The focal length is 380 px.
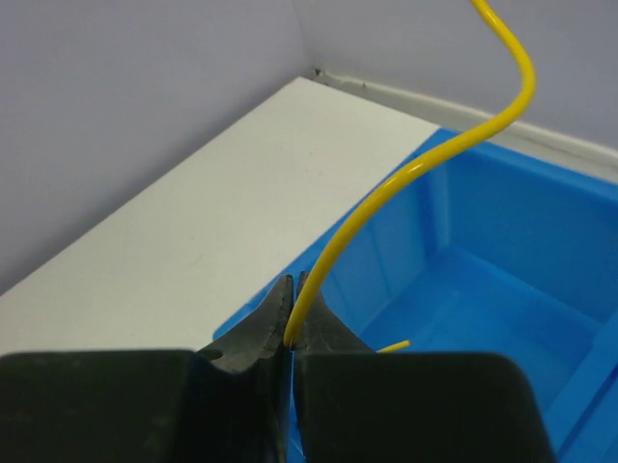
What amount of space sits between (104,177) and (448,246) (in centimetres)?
44.3

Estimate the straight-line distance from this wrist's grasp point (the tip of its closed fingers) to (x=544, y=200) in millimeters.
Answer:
174

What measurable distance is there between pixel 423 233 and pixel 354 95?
1.126 feet

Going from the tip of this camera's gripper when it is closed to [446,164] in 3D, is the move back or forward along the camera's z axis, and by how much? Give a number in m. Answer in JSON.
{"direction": "forward", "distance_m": 0.116}

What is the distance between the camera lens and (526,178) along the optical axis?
0.23 m

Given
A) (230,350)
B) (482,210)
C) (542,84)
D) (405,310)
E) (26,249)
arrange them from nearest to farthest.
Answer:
(230,350), (482,210), (405,310), (542,84), (26,249)

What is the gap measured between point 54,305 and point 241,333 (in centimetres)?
44.7

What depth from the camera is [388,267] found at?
274mm

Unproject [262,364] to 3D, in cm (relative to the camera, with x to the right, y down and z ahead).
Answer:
(-0.8, 2.2, 6.4)

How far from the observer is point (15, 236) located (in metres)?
0.47

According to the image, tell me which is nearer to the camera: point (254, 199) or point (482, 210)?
point (482, 210)

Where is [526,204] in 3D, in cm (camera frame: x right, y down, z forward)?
(13.8, -1.9, 24.3)

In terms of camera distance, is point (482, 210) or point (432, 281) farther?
point (432, 281)

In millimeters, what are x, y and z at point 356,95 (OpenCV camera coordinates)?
(67, -202, 556)

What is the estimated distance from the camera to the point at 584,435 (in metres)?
0.14

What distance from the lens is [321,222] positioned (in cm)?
39.6

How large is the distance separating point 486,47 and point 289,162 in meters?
0.25

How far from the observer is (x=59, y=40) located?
1.340 feet

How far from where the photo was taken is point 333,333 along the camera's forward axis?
8.8 centimetres

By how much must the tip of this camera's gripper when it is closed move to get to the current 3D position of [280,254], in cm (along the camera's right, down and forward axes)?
(-2.6, 0.1, 23.6)

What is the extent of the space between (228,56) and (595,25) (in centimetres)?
42.0

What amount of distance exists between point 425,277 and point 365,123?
9.56 inches

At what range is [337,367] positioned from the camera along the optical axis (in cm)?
3.3

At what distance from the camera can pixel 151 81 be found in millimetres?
485

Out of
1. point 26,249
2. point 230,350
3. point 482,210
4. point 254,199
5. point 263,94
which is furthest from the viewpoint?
point 263,94

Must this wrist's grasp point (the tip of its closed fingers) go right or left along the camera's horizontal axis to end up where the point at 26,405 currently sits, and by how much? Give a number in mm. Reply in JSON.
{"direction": "left", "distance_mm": 18}

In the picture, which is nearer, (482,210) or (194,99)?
(482,210)
